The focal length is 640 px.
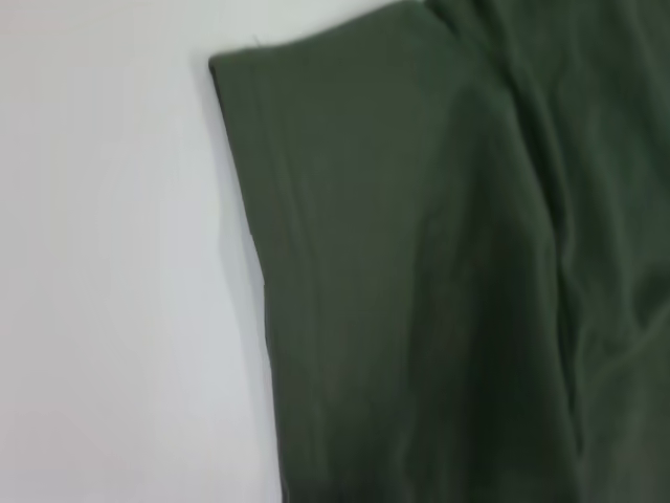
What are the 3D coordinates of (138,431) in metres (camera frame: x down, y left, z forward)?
(0.054, 0.059, 0.199)

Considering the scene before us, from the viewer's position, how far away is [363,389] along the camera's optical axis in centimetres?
22.5

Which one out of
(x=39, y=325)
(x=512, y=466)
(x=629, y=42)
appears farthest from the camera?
(x=629, y=42)

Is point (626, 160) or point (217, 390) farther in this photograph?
point (626, 160)

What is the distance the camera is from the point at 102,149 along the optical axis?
0.207m

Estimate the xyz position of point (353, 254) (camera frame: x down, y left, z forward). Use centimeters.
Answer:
(-0.1, -0.9, 22.9)

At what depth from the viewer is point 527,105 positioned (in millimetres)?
253

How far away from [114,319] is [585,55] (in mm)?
210

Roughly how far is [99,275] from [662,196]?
221mm

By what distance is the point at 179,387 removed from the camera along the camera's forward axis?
0.204 meters

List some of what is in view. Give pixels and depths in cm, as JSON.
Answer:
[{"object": "sleeve hem", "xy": [263, 263], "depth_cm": 21.8}]

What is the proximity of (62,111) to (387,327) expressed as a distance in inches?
5.14

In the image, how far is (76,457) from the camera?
19.3cm

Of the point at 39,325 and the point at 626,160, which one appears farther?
the point at 626,160

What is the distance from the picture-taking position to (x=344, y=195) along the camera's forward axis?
231 millimetres

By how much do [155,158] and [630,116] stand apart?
7.58 inches

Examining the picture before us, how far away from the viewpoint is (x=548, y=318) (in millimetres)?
241

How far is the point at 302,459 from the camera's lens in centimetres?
21.5
